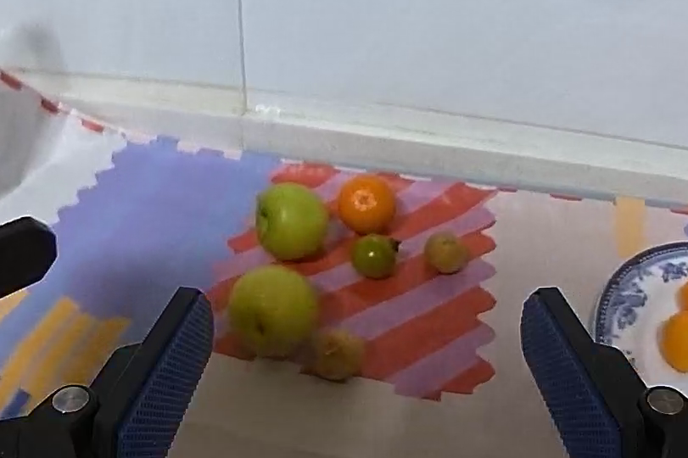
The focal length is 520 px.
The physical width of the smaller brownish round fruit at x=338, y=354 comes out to 26 mm.
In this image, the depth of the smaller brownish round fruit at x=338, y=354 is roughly 250 mm.
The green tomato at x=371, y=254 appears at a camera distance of 319 mm.
